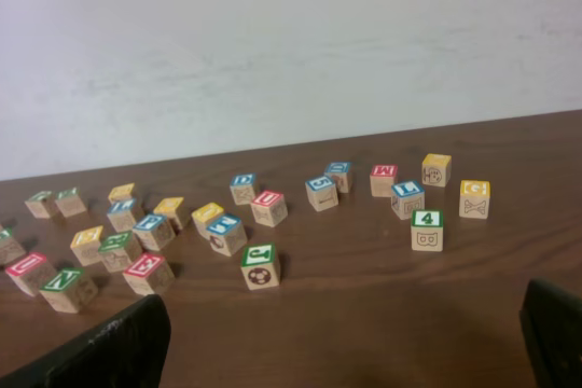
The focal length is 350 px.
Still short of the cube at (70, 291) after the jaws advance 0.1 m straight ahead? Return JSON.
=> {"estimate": true}
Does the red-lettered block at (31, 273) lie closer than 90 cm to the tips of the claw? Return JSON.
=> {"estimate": true}
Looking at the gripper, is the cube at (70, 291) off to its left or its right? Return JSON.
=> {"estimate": "left"}
